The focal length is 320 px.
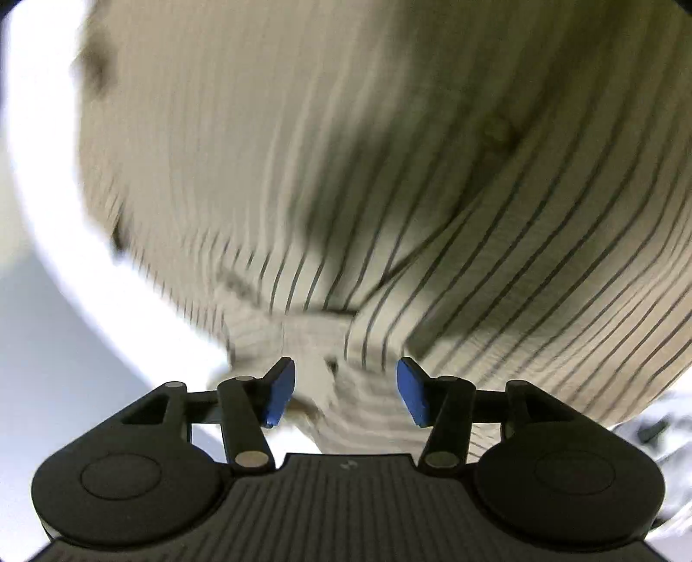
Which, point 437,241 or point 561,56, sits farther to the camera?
point 437,241

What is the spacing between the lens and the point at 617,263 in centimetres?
8.7

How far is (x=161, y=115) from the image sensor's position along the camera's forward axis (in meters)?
0.14

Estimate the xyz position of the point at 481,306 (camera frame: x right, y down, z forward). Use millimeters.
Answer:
(58, 11, 130)

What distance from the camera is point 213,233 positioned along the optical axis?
0.18m

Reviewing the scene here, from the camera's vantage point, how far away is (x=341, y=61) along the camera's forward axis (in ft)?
0.31

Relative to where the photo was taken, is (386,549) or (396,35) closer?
(386,549)

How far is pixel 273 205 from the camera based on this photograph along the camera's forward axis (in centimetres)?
14.9

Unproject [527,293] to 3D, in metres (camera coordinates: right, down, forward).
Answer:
(0.073, 0.005, 0.115)

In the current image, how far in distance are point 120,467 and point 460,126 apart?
133mm

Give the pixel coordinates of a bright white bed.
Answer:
[39, 195]

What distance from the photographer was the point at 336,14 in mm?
82

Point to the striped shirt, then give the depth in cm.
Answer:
(433, 195), 11.3 cm

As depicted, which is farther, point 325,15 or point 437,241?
point 437,241

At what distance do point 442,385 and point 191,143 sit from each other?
168 millimetres

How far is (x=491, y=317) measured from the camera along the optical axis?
130 millimetres

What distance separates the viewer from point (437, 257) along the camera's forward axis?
128 mm

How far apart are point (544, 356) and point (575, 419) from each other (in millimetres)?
70

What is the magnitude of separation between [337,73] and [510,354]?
14.2cm
